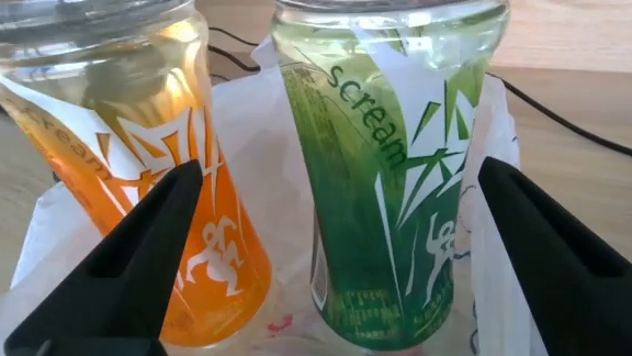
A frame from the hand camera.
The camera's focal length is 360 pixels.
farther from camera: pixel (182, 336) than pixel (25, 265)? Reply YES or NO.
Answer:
NO
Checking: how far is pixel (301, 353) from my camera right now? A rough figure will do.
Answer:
0.16 meters
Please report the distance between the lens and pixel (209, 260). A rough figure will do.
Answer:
0.15 meters
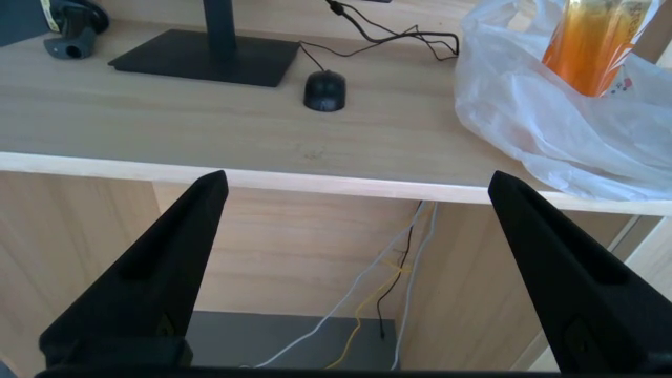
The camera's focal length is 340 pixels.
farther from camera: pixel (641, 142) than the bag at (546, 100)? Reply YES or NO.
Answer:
NO
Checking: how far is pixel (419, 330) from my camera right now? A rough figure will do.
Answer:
0.96 meters
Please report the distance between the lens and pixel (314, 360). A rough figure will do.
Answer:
1.10 meters
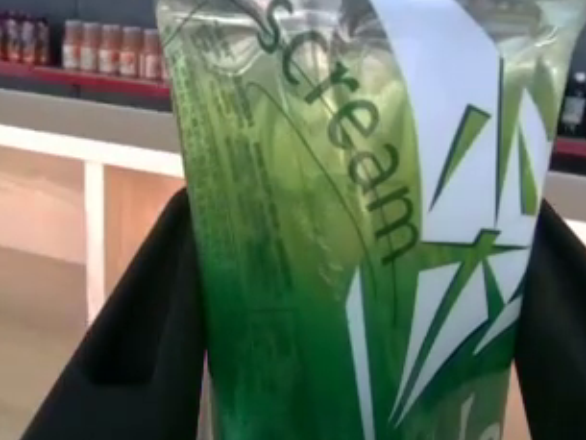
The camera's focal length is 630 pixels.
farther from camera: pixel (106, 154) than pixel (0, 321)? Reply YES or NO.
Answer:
NO
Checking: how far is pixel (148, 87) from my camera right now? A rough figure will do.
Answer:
2.16 meters
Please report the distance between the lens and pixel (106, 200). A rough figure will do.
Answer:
0.48 meters
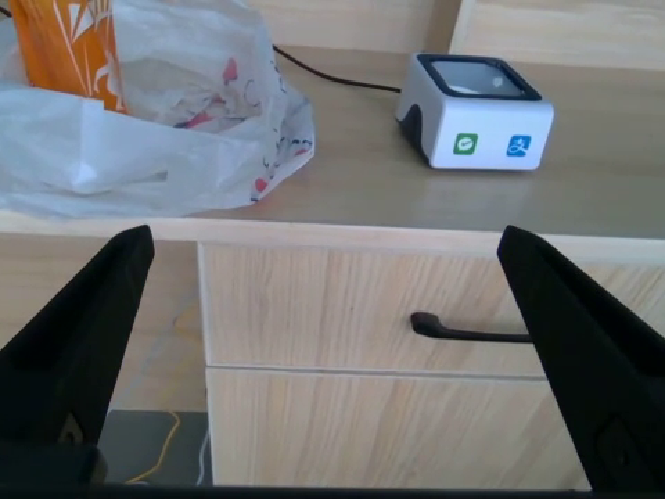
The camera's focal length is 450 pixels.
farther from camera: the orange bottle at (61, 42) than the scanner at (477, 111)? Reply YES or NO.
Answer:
NO
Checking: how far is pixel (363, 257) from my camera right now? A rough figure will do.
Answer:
0.31 meters
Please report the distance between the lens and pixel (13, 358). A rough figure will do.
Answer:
0.08 meters
